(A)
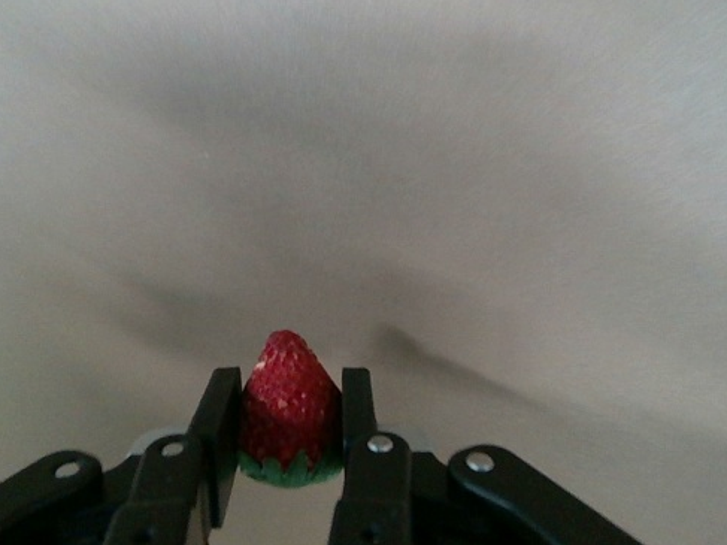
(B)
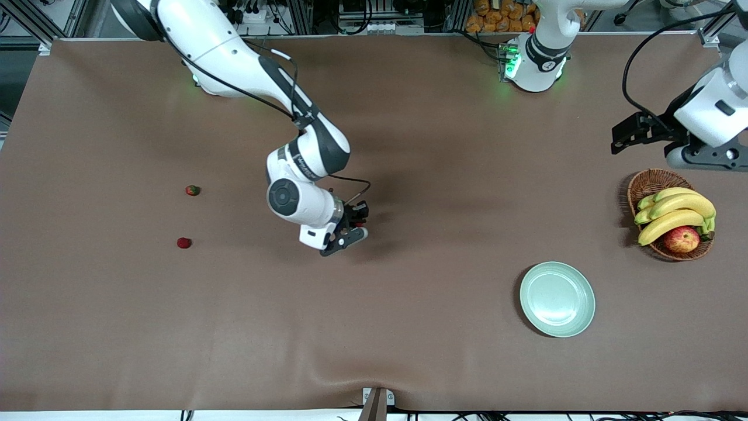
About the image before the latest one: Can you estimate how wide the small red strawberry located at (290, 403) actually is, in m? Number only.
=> 0.024
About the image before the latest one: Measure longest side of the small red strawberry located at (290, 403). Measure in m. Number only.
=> 0.037
